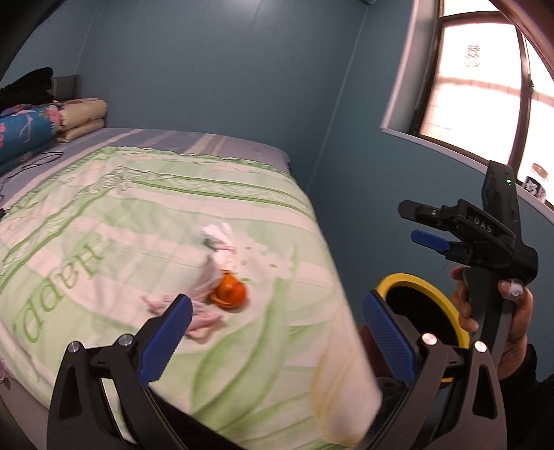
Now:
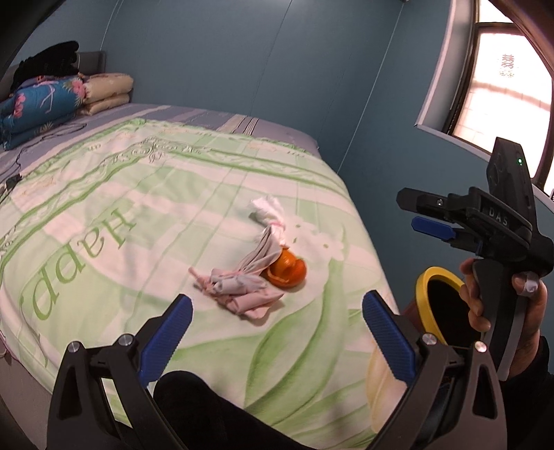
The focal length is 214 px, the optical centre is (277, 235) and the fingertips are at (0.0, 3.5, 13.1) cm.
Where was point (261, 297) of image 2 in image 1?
[201, 319]
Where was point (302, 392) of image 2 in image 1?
[241, 403]
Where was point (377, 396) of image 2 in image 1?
[325, 408]
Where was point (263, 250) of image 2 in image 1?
[207, 276]
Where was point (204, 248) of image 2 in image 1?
[160, 276]
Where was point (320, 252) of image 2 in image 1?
[266, 272]
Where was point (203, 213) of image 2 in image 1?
[161, 242]
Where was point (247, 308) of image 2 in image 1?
[190, 328]
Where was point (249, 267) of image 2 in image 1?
[192, 292]
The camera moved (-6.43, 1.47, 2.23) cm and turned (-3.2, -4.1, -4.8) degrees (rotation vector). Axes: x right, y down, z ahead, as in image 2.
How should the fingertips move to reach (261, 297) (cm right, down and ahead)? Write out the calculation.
Match in image 1: (201, 319)
Lens distortion: too large to triangulate
Depth by eye: about 21.7 cm
Right of the camera: about -1.6 cm
Down from the camera: about 6.5 cm
Offset = (right, down, depth) - fingertips = (-1.6, 6.5, 21.7) - (0.0, 3.5, 13.1) = (-1.6, 3.0, 8.6) cm
Is that point where the fingertips would close? no
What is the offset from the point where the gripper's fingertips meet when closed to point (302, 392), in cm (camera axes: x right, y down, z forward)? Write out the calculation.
Match in image 1: (241, 403)
Lens distortion: too large to triangulate
Depth by eye: about 16.7 cm
Right of the camera: about 2.4 cm
Down from the camera: about 15.4 cm
Offset = (right, down, depth) - fingertips = (2.4, 15.4, 16.7) - (0.0, 3.5, 13.1) = (2.4, 11.9, 3.6) cm
Is that point where the fingertips would close? no
